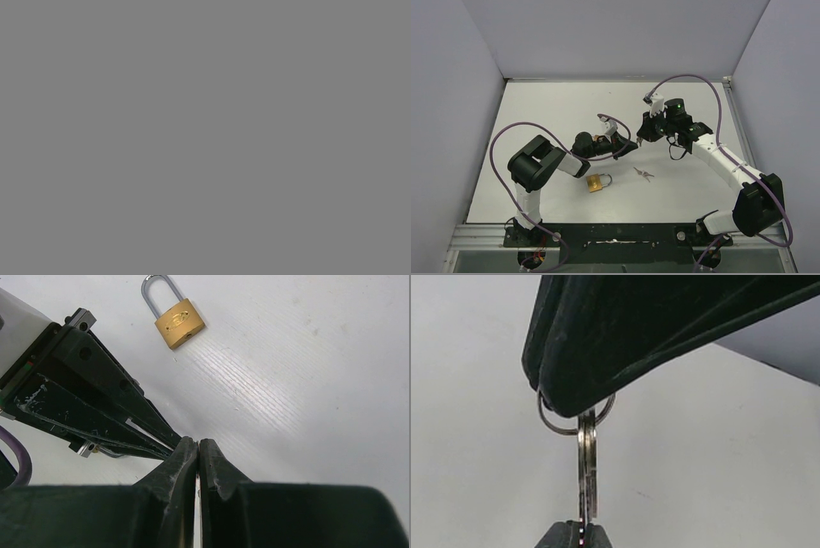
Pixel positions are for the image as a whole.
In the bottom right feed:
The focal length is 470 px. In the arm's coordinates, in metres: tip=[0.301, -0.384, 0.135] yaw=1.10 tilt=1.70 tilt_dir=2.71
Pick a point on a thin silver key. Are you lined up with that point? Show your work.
Thin silver key: pixel (589, 469)
Where the gripper would land, going straight down: (582, 530)
Error right in the picture ≈ -0.004 m
Error up in the picture ≈ 0.000 m
Picture right, in the arm's axes = (cos(yaw), sin(yaw)) = (cos(1.10), sin(1.10)) = (0.454, 0.891)
Picture up, in the arm's axes = (-sin(yaw), cos(yaw)) = (-0.891, 0.454)
Move = error right · picture right + error up · picture up = -0.004 · (0.454, 0.891) + 0.000 · (-0.891, 0.454) = (-0.002, -0.004) m
New position = tip + move = (0.301, -0.384) + (-0.002, -0.004) = (0.299, -0.388) m
Length of the move = √((-0.002)² + (-0.004)²) = 0.004 m
Lined up (within 0.02 m)? 0.004 < 0.02, so yes
